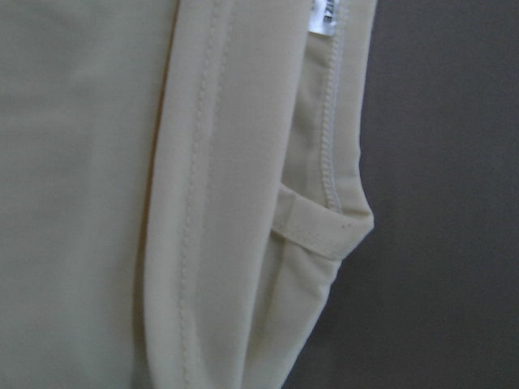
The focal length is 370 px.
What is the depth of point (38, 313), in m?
0.128
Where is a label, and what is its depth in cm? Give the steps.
Location: (323, 16)
Opposite edges: (311, 14), (336, 18)
Apparent size = √((336 - 311)² + (18 - 14)²) = 25 px
Actual size ≈ 1.0 cm
Depth = focal length · actual size / apparent size = 370 · 1.0 / 25 = 14.8 cm
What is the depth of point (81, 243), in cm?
13.0
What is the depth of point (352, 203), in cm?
15.3
